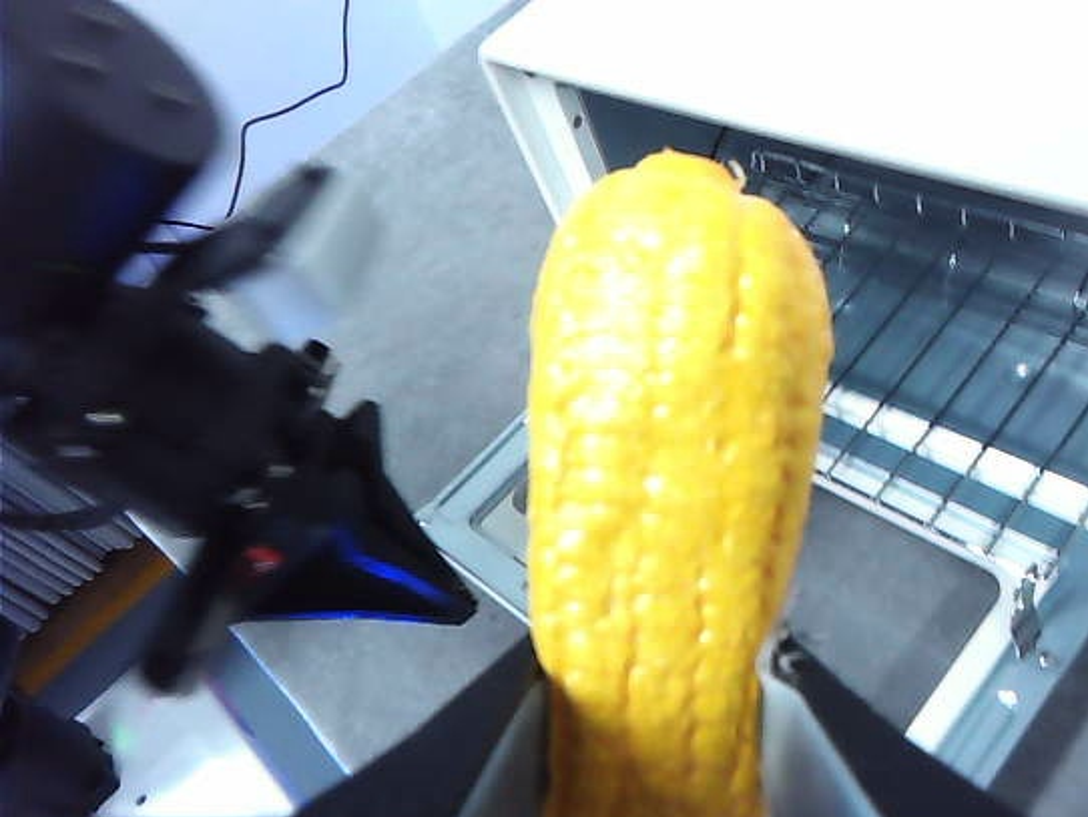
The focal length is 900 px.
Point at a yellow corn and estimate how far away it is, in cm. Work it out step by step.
Position in the image: (675, 504)
Endpoints: (529, 554), (794, 560)
Size in pixels = √((794 - 529)² + (560 - 554)²) = 265 px
Real size ≈ 3.4 cm
Depth = focal length · real size / size in pixels = 900 · 3.4 / 265 = 11.5 cm
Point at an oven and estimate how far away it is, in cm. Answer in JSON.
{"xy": [964, 99], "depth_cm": 27.6}
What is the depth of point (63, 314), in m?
0.256
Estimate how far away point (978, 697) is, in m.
0.335
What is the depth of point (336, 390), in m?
0.602
